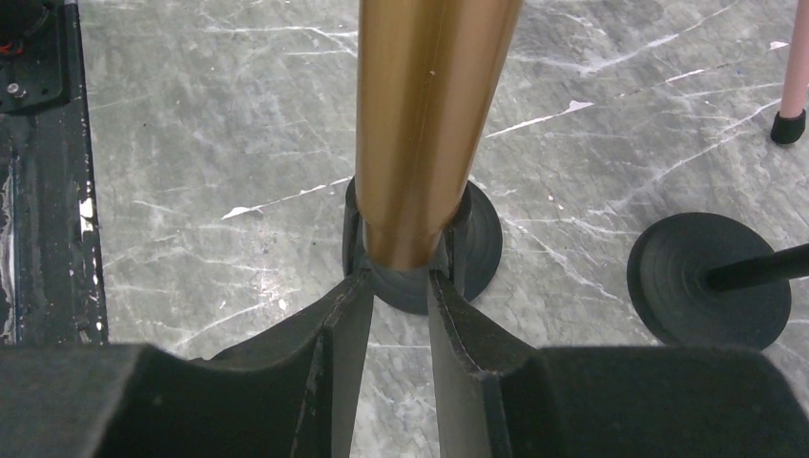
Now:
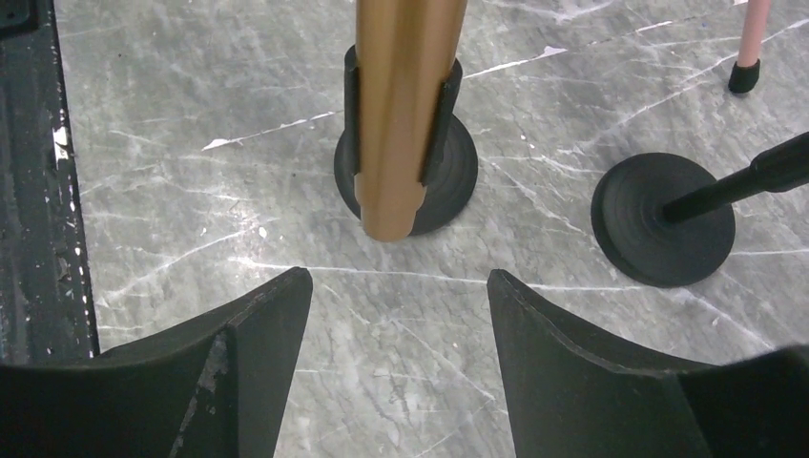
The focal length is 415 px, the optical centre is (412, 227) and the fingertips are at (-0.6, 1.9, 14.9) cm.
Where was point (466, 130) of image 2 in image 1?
[487, 199]
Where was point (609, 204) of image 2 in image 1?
[646, 269]
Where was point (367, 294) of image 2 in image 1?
[391, 370]
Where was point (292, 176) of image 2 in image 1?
[312, 244]
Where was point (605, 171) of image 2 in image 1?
[640, 232]
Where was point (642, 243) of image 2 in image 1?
[685, 313]
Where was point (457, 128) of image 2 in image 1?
[479, 199]
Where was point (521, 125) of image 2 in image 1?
[548, 185]
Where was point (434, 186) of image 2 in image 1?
[461, 258]
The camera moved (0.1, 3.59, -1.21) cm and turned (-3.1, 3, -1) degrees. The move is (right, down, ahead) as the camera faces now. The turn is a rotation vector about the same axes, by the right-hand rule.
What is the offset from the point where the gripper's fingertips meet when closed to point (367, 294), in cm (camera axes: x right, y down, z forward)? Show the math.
Match in image 1: (391, 370)
Lens distortion: small
With the camera's turn undone = (391, 370) rotated by (3.1, -3, 1) degrees = (367, 345)
Shift in y = 345 - 294 = 51 px
Pixels from centre = 345 - 227 = 118 px
Depth = (focal length × move down - pixels from centre × move ahead) / shift = (415 × 3.59 - 118 × (-1.21)) / 51 = (1489.85 - (-142.78)) / 51 = 1632.63 / 51 = 32.0 cm
Right of the camera = (x - centre x) × depth / focal length = (367 - 412) × 32.0 / 415 = -3.5 cm
Down from the camera = (y - centre y) × depth / focal length = (294 - 227) × 32.0 / 415 = 5.2 cm
From the fingertips = (right, down, depth) - fingertips = (-3.5, 5.2, 32.0) - (-0.6, 1.9, 14.9) = (-2.9, 3.3, 17.1) cm
Between the fingers? no
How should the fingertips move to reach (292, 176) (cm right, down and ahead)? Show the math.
Match in image 1: (312, 244)
Lens distortion: small
With the camera's turn undone = (312, 244) rotated by (3.1, -3, 1) degrees = (289, 220)
Shift in y = 220 - 176 = 44 px
Pixels from centre = 220 - 227 = -7 px
Depth = (focal length × move down - pixels from centre × move ahead) / shift = (415 × 3.59 - (-7) × (-1.21)) / 44 = (1489.85 - 8.47) / 44 = 1481.38 / 44 = 33.7 cm
Right of the camera = (x - centre x) × depth / focal length = (292 - 412) × 33.7 / 415 = -9.7 cm
Down from the camera = (y - centre y) × depth / focal length = (176 - 227) × 33.7 / 415 = -4.1 cm
From the fingertips = (right, down, depth) - fingertips = (-9.7, -4.1, 33.7) - (-0.6, 1.9, 14.9) = (-9.1, -6.0, 18.8) cm
Between the fingers? no
